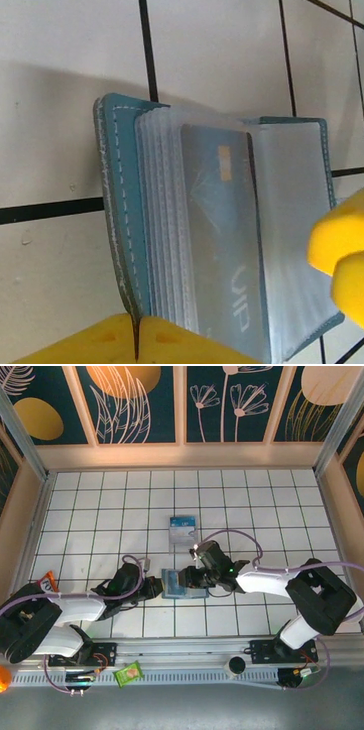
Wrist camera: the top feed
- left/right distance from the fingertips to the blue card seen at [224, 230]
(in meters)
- Right 0.027 m.
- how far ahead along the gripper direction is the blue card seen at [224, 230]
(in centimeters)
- 3.1 cm.
